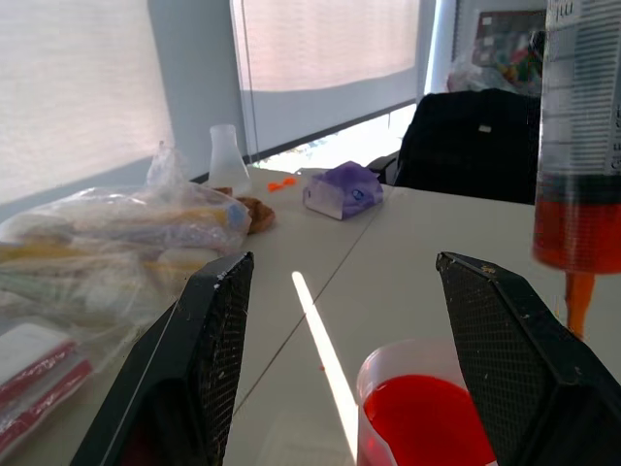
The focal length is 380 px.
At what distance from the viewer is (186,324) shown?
65mm

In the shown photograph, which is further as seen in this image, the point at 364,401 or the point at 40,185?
the point at 40,185

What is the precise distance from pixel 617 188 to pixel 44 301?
1.637ft

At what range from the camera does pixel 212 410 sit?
6.7 centimetres

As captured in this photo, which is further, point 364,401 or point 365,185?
point 365,185

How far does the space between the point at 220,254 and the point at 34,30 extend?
1.789ft

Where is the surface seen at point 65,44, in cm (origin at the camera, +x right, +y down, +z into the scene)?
(-45.4, -35.5, 70.2)

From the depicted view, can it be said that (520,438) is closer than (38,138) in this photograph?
Yes

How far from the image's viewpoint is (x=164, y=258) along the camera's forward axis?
0.470 meters

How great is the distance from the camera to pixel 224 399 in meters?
0.073

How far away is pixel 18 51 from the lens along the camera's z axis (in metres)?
0.643

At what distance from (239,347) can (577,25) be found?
0.161 m

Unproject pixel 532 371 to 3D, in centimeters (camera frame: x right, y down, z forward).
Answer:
(3.7, 2.3, 6.3)

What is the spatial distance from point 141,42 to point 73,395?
2.486ft

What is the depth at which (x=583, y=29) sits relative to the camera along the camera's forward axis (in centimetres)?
13.6

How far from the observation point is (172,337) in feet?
0.209

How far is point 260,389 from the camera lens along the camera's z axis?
0.355 meters
